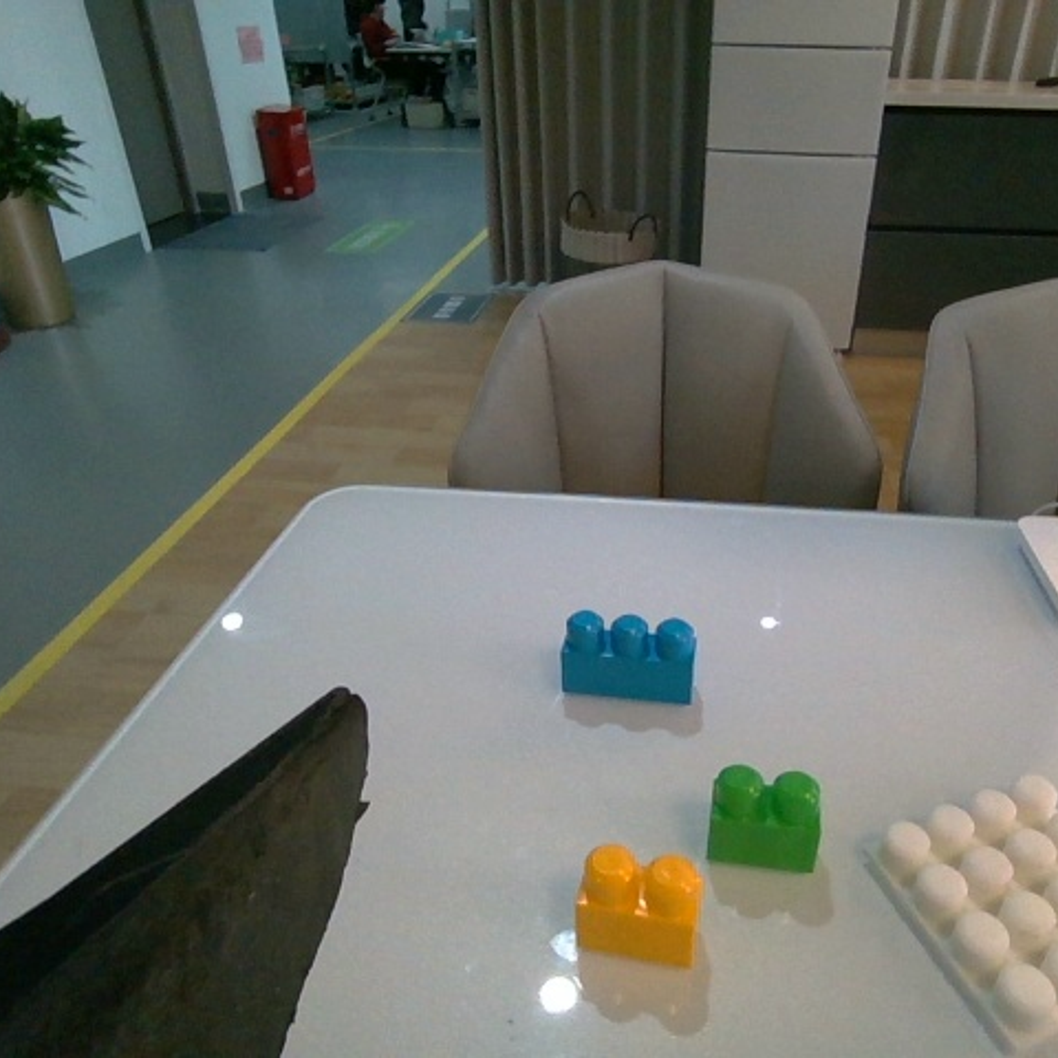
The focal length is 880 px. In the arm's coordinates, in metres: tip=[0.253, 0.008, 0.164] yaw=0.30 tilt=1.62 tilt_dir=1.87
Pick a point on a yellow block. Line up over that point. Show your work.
Yellow block: pixel (642, 904)
Going straight down, the gripper lands: below the image
Gap right in the image: about 0.000 m
Gap up in the image: about 0.234 m
Image right, in the arm's axes = (cos(yaw), sin(yaw)) = (cos(0.30), sin(0.30)) = (0.955, 0.296)
Image up, in the arm's axes = (-sin(yaw), cos(yaw)) = (-0.296, 0.955)
Move = gap right * image right + gap up * image up = 0.000 * (0.955, 0.296) + 0.234 * (-0.296, 0.955) = (-0.069, 0.223) m
Goal = tip + move = (0.253, 0.008) + (-0.069, 0.223) = (0.184, 0.231) m
Length of the move = sqrt((-0.069)^2 + 0.223^2) = 0.233 m
Lined up to begin with (within 0.02 m)? 0.233 >= 0.02, so no
